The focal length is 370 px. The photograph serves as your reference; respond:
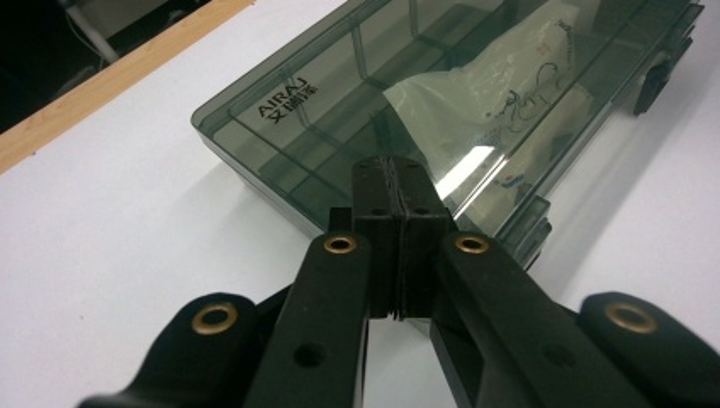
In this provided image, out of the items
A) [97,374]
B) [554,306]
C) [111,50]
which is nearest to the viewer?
[554,306]

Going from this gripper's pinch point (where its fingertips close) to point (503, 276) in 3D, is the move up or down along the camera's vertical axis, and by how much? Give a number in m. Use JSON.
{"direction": "down", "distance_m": 0.018}

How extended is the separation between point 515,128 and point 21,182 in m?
0.295

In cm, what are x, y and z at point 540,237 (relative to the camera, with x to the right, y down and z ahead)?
(6.0, 1.1, 12.1)

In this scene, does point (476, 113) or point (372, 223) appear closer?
point (372, 223)

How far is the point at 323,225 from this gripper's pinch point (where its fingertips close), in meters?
0.024

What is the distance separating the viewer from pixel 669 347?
55 millimetres

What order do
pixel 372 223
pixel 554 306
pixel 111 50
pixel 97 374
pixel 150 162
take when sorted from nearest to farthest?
1. pixel 554 306
2. pixel 372 223
3. pixel 97 374
4. pixel 150 162
5. pixel 111 50

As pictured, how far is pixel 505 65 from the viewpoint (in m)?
0.152

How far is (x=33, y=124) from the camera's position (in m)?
0.311

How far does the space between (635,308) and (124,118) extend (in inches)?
11.68

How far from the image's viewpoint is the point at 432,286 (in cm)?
8.9

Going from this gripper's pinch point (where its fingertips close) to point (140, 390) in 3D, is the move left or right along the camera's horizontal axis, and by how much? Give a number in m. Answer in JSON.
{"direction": "left", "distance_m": 0.034}

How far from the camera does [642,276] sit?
0.437 feet

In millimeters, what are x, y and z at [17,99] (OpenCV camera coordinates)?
(-1074, -329, 1149)

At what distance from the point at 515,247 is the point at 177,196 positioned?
0.571ft

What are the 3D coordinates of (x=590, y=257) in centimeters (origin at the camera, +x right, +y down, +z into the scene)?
(8.8, 2.0, 14.1)

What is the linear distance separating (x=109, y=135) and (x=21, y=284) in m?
0.106

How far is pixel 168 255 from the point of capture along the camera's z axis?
0.591 feet

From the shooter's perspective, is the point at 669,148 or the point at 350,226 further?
the point at 669,148

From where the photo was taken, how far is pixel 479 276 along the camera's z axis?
6.8 cm

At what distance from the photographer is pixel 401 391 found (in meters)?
0.127

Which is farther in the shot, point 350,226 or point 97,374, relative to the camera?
point 97,374

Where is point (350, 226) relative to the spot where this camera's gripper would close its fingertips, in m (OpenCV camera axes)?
(-0.007, 0.011, -0.011)

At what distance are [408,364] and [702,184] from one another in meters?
0.139

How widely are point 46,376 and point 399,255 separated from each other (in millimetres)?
168

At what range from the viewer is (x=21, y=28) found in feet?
4.509
